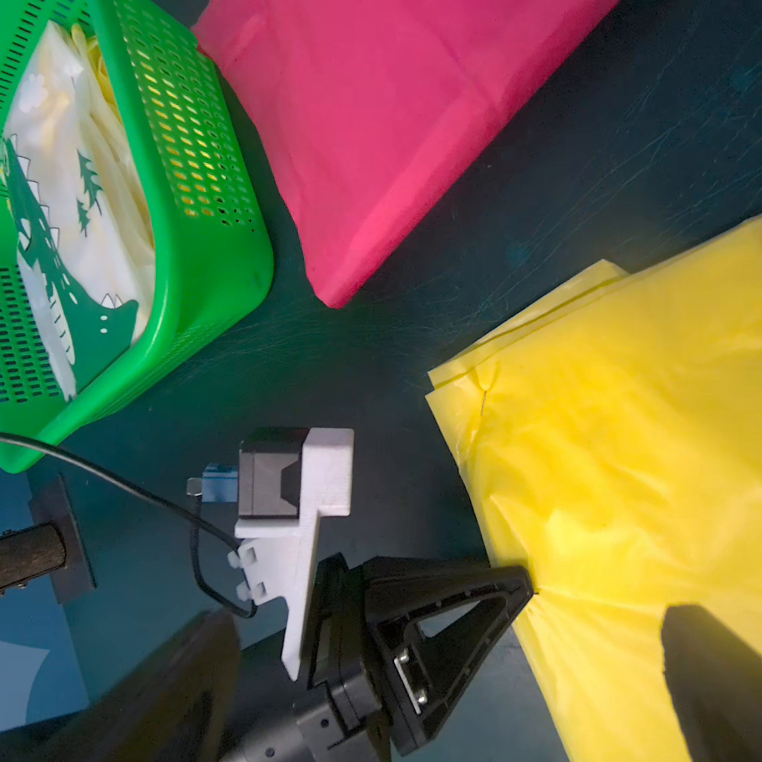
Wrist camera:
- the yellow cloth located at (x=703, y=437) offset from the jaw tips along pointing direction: 0.11m
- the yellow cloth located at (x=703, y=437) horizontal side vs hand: Right
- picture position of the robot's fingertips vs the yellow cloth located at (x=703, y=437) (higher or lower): Lower
